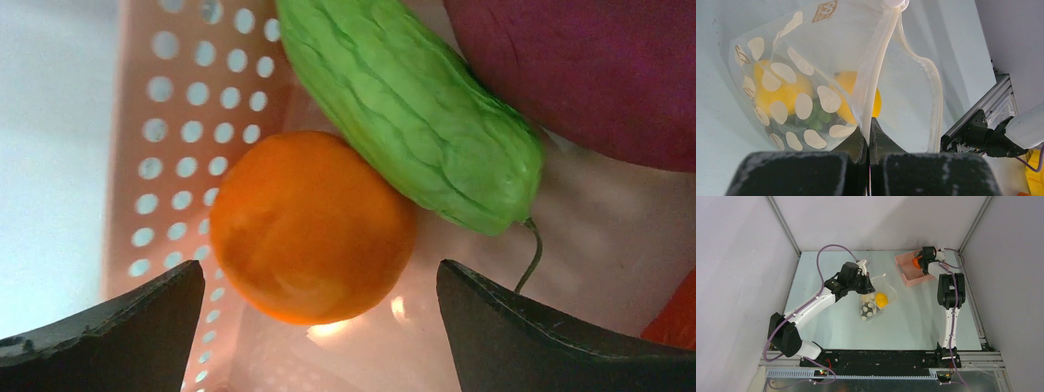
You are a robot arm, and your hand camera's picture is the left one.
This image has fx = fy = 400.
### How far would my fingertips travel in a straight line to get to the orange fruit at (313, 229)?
0.025 meters

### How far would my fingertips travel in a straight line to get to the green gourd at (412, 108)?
0.067 meters

